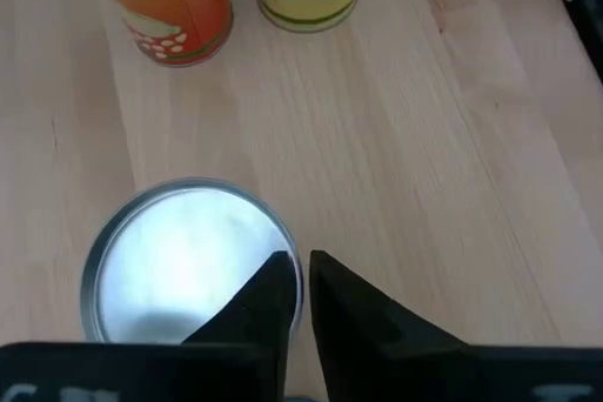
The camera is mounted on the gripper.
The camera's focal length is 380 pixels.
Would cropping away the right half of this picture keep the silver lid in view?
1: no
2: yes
2
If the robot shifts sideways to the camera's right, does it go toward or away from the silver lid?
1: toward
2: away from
2
